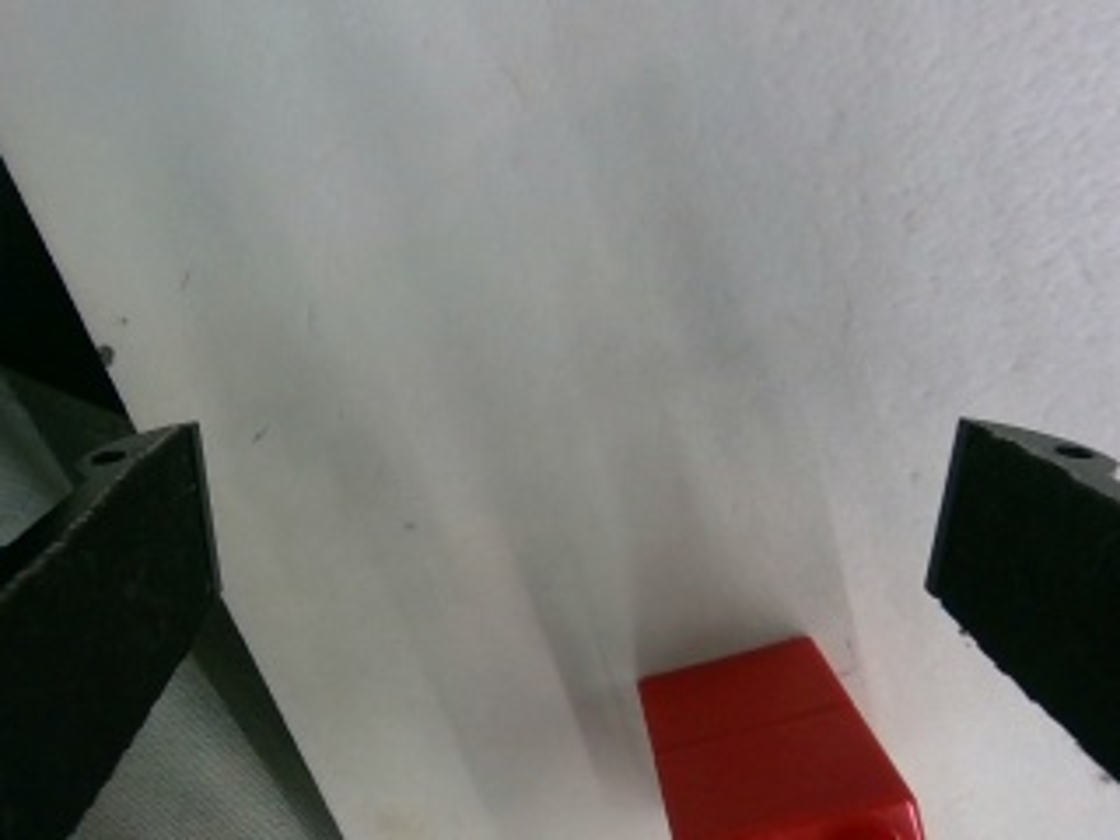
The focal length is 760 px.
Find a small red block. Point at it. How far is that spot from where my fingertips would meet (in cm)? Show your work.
Where the fingertips would meet: pixel (548, 478), depth ≈ 11.2 cm
Small red block: pixel (771, 743), depth ≈ 11.0 cm
Ahead = object depth − fingertip depth = 11.0 − 11.2 = -0.2 cm
Right of the fingertips ≈ 3.3 cm
Down from the fingertips ≈ 3.9 cm
Distance = √(ahead² + right² + down²) = √((-0.2)² + 3.3² + 3.9²) = 5.1 cm
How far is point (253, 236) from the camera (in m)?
0.114
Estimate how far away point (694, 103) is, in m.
0.109
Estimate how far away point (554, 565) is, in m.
0.128
